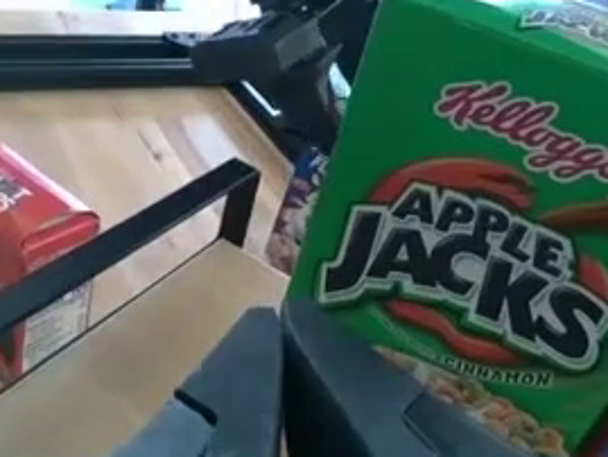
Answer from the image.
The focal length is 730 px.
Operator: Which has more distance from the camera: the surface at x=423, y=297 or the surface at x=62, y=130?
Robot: Of the surface at x=62, y=130 and the surface at x=423, y=297, the one with the larger depth is the surface at x=62, y=130.
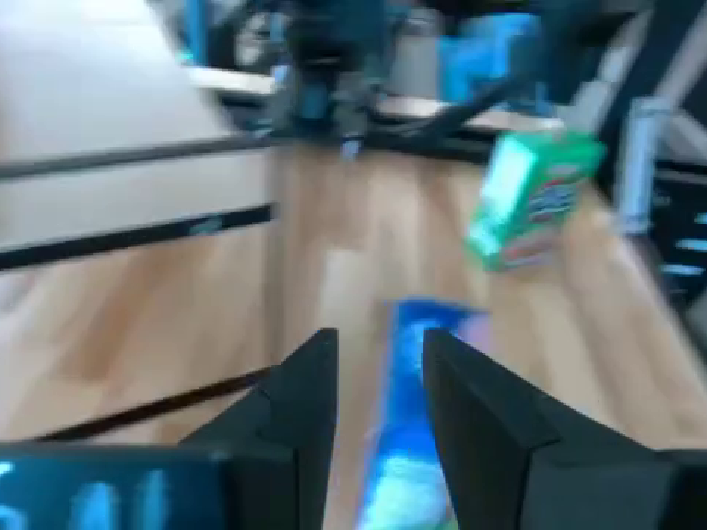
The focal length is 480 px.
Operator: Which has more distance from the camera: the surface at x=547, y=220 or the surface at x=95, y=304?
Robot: Of the surface at x=95, y=304 and the surface at x=547, y=220, the one with the larger depth is the surface at x=547, y=220.
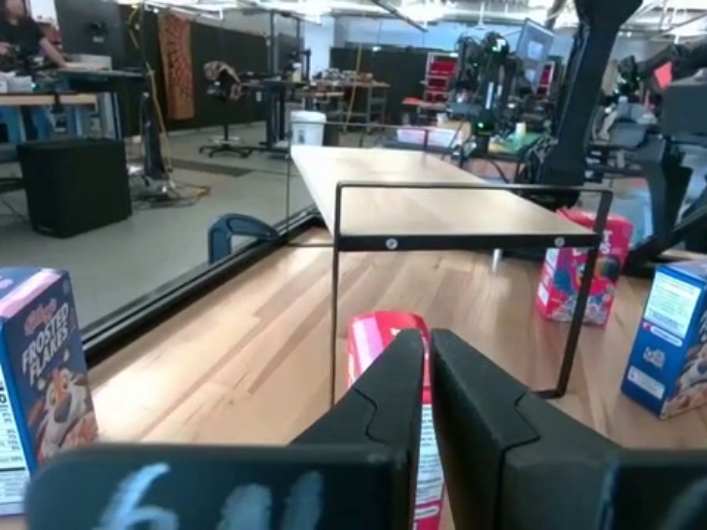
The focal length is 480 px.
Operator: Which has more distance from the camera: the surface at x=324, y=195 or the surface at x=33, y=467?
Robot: Of the surface at x=33, y=467 and the surface at x=324, y=195, the one with the larger depth is the surface at x=324, y=195.
